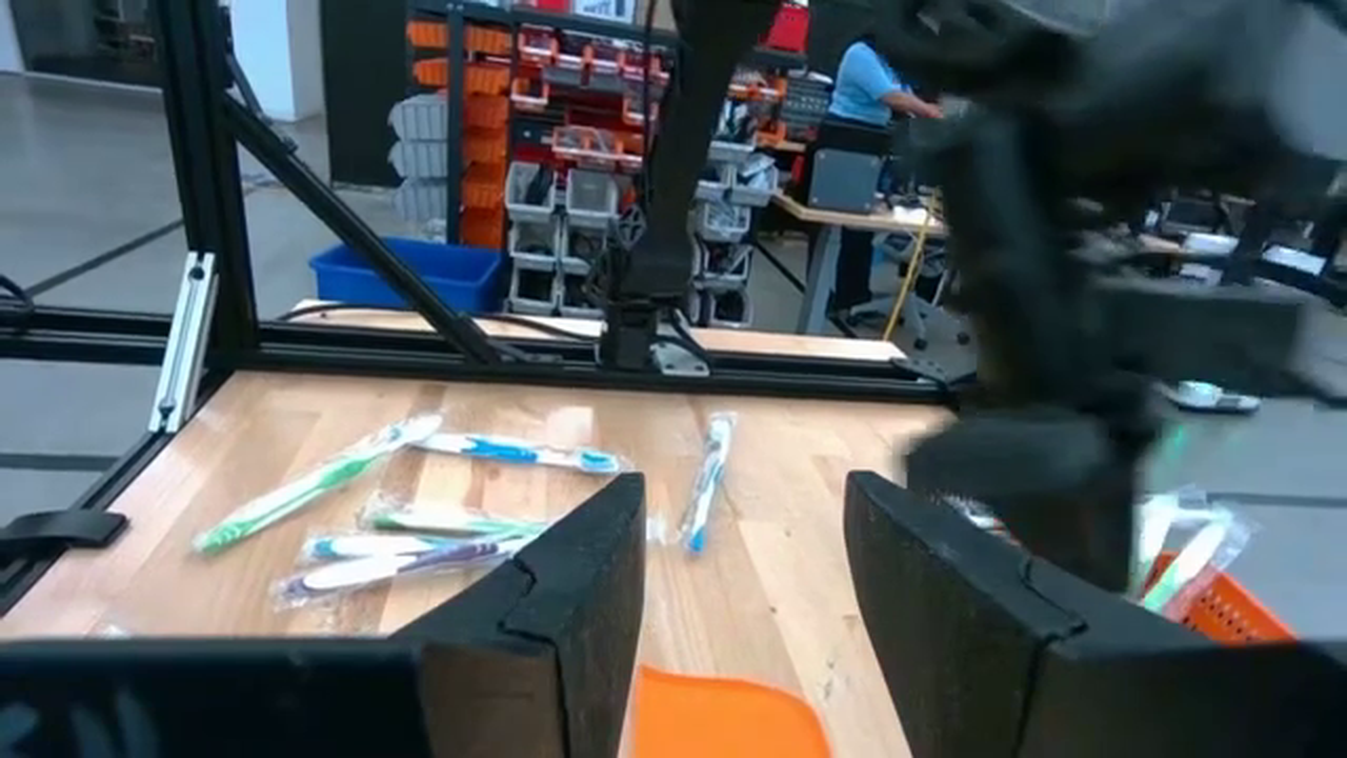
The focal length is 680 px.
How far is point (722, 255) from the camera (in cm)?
234.4
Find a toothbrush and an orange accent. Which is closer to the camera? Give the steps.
Toothbrush: at (283, 502), depth ≈ 44.5 cm
Orange accent: at (704, 716), depth ≈ 35.2 cm
Comparison: 35.2 < 44.5
Closer to the camera: orange accent
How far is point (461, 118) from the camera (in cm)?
238.5
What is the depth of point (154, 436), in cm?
50.5
